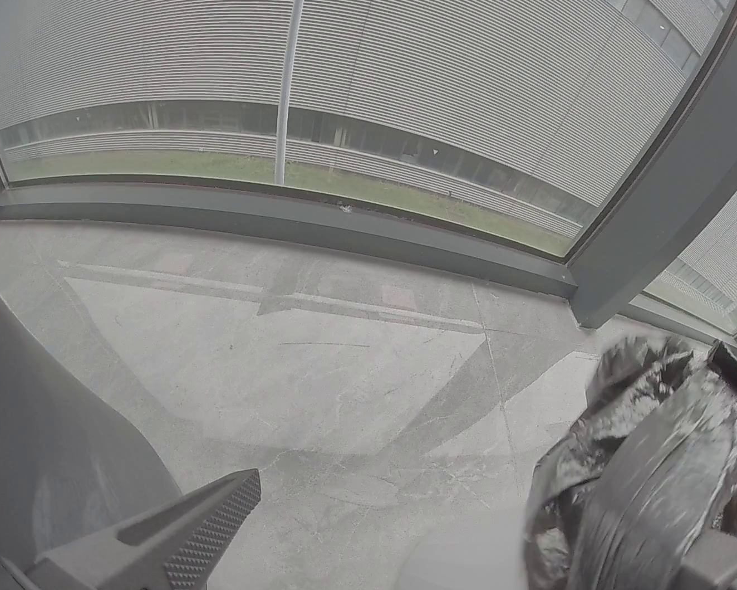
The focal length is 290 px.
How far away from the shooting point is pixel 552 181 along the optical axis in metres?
0.469

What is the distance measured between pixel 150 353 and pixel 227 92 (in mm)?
383

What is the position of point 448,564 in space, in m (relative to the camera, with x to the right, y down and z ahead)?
(0.080, 0.279, 0.218)

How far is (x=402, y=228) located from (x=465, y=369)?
26.2 cm

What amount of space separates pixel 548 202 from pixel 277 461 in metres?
0.618

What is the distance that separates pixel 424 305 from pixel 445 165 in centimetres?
24.4

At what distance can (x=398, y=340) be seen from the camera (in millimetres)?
398

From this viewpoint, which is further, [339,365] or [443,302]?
[443,302]

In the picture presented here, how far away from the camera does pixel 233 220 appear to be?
446 millimetres

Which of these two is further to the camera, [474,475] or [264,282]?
[264,282]

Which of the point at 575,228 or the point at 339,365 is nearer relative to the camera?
the point at 339,365

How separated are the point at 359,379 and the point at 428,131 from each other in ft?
1.281

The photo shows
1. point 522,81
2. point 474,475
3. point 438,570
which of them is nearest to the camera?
point 438,570

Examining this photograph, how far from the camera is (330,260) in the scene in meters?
0.470

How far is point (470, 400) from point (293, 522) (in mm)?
264

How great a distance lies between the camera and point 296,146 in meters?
0.446

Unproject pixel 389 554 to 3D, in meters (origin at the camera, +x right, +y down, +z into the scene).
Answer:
(0.016, 0.256, 0.219)

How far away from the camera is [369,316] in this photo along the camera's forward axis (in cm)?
41.3

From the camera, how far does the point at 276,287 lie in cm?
41.0

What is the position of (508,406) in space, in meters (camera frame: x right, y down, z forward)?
(0.199, 0.156, 0.363)

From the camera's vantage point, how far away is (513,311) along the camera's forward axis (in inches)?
19.48

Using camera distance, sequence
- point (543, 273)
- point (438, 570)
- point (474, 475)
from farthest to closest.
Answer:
point (543, 273)
point (474, 475)
point (438, 570)

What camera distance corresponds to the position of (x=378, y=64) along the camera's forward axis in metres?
0.359
